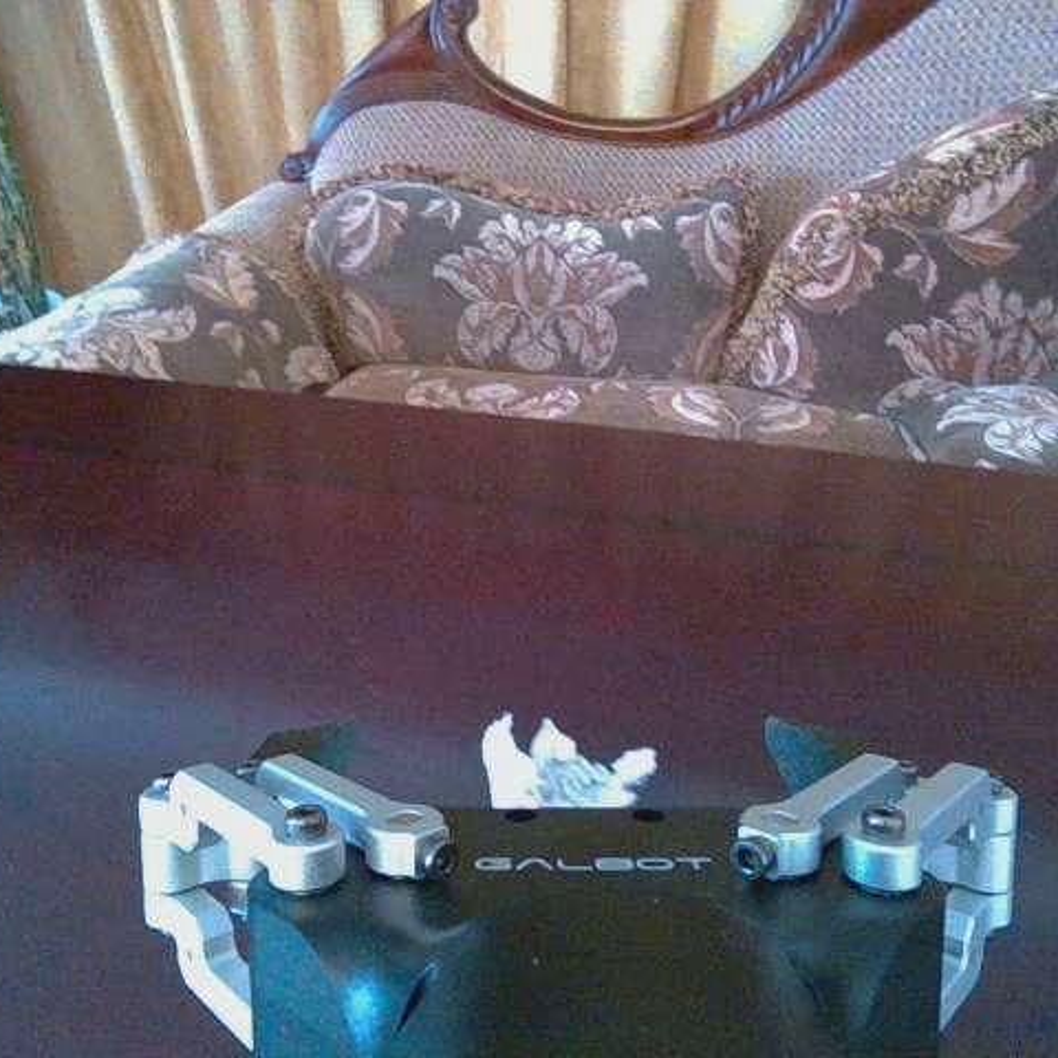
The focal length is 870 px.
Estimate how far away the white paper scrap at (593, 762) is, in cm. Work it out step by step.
Real size ~ 5.1 cm
Edges: (483, 762), (657, 762)
Size in the image = 657 - 483 = 174 px
Depth = focal length * real size / size in the image = 870 * 5.1 / 174 = 25.5 cm
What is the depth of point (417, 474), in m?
0.388
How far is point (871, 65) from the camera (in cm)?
128.8
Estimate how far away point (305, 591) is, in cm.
32.7
